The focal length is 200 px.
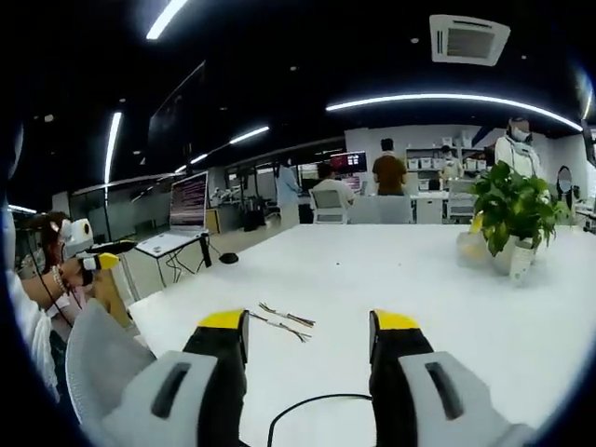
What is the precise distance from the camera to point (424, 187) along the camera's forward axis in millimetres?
4308

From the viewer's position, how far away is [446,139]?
3749 mm

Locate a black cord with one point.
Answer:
(304, 401)

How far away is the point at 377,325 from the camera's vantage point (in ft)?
0.287

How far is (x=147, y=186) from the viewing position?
4.230 m

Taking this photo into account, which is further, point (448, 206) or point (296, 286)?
point (448, 206)

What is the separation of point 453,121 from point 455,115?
0.176 m

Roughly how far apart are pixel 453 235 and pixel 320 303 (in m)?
0.752

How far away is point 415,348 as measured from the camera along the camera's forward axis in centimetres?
6.2

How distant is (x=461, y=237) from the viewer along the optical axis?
0.507 meters

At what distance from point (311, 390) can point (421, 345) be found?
24.4 centimetres

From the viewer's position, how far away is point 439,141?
388.7cm

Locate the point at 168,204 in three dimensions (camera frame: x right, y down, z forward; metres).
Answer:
(-3.957, -0.619, 4.657)

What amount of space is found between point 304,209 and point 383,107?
10.895ft

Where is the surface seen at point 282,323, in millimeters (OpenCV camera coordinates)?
(-48, 211, 384)

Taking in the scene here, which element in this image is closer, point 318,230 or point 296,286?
point 296,286

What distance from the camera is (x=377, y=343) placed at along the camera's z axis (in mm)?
76

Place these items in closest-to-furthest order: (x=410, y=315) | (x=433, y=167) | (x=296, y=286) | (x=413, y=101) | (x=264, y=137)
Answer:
(x=410, y=315)
(x=296, y=286)
(x=413, y=101)
(x=433, y=167)
(x=264, y=137)
